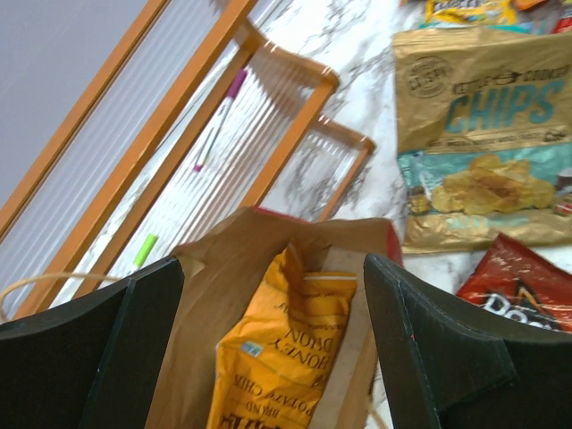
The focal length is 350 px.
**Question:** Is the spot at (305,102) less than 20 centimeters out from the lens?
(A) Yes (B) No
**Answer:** (B)

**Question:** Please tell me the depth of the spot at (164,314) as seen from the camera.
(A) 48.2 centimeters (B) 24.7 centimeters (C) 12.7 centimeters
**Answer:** (C)

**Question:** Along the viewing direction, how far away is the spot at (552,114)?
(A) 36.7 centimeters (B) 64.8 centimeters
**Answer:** (A)

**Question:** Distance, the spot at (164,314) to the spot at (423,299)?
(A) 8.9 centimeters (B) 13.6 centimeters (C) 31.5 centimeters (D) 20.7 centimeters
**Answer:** (A)

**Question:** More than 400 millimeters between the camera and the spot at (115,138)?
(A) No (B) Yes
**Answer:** (A)

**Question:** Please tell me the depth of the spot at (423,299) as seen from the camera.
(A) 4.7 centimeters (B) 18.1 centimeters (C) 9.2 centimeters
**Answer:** (C)

